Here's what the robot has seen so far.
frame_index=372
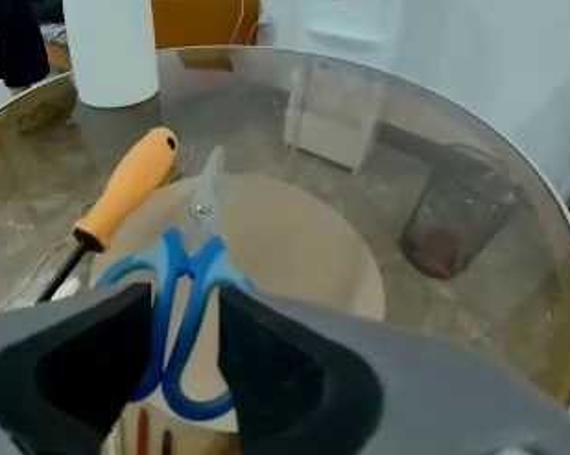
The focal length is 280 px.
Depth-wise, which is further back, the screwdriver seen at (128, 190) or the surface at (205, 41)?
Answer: The surface at (205, 41)
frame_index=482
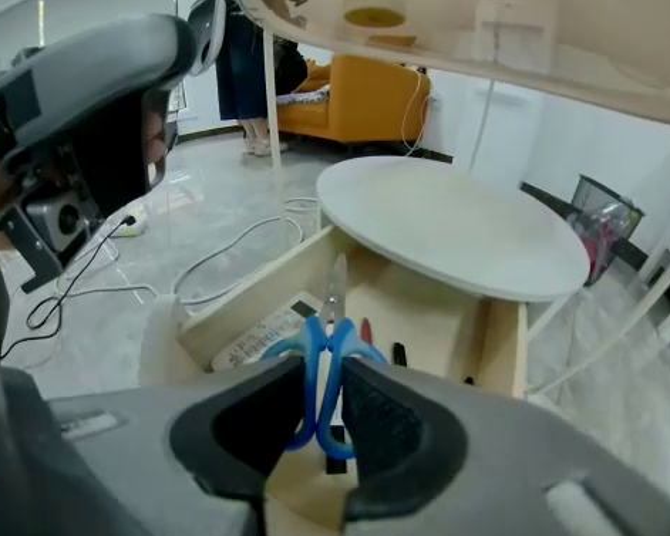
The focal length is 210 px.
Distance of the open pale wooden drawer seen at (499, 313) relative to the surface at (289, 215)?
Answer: 575 millimeters
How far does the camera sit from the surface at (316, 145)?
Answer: 1470 millimeters
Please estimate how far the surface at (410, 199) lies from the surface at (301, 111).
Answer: 1032 millimeters
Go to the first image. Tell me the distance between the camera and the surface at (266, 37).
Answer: 1129 millimeters
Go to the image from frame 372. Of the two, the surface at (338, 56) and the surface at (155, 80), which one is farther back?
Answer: The surface at (338, 56)
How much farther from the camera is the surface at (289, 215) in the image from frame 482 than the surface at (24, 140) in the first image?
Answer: 468 millimeters
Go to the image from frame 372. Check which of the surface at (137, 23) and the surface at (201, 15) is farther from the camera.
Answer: The surface at (201, 15)
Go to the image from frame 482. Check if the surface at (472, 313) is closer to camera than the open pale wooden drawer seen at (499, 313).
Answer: No
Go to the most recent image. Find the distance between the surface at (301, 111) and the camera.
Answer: 950 millimeters
